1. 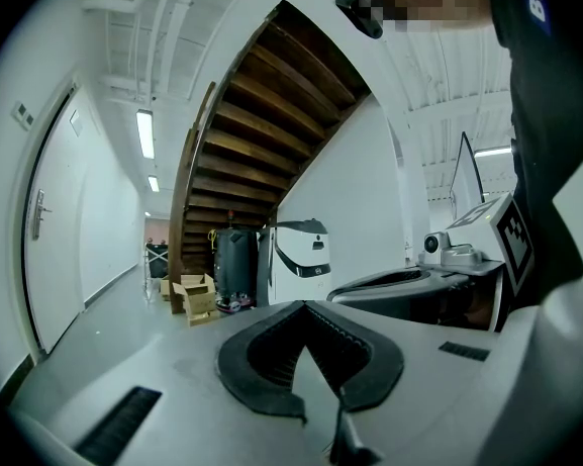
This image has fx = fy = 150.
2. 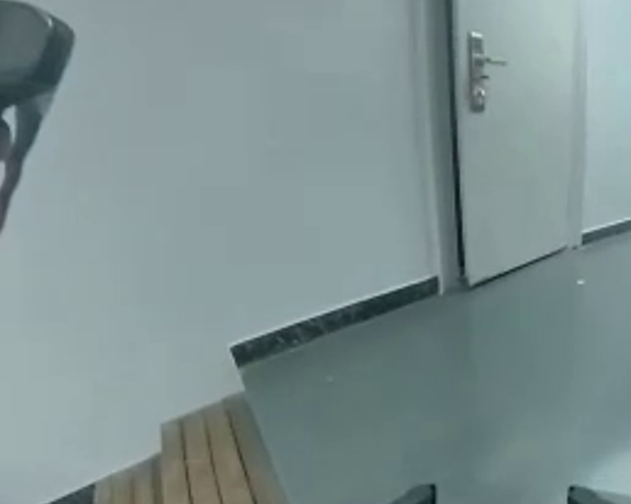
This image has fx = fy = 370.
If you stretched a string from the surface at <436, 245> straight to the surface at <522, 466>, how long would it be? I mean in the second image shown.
Around 1.07 metres

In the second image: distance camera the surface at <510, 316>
Around 1.27 metres

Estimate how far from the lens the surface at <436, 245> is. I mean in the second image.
Around 1.57 metres

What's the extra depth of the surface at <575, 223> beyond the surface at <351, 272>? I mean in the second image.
Around 0.29 metres

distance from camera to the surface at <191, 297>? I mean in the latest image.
Around 1.35 metres

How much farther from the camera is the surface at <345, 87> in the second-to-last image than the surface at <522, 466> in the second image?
0.46 metres

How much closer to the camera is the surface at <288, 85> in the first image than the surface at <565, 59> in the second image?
0.51 metres

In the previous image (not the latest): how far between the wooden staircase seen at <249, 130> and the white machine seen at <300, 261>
Around 1.30 metres

